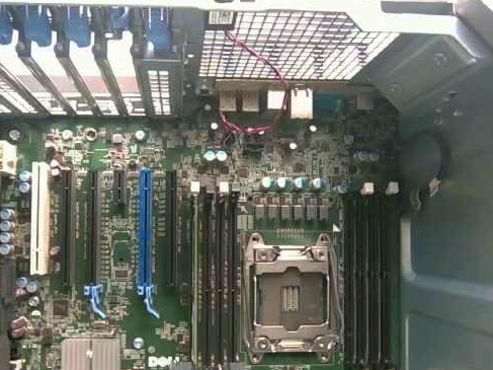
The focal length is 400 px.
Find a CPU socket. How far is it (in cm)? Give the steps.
Location: (289, 288)
Opposite edges: (289, 246), (291, 352)
Size in the image = √((291 - 289)² + (352 - 246)²) = 106 px
Physical size ≈ 8.5 cm
Distance = focal length × physical size / size in the image = 400 × 8.5 / 106 = 32.1 cm
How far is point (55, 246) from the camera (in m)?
0.32
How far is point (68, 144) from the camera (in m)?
0.32
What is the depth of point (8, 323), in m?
0.31
